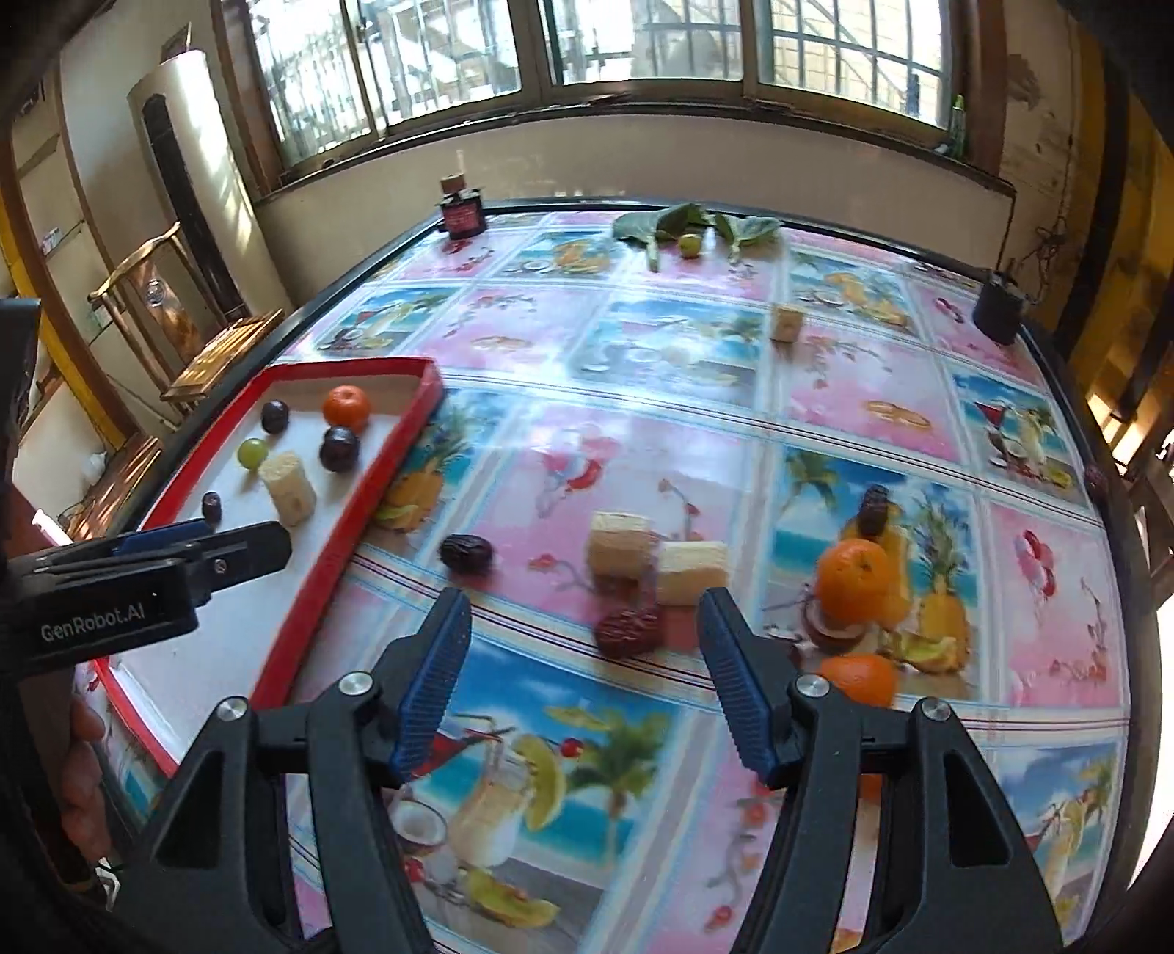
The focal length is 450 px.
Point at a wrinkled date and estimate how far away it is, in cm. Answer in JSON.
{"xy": [625, 634], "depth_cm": 16.6}
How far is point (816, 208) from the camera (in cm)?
90.2
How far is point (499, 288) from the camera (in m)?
0.392
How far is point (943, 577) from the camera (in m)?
0.169
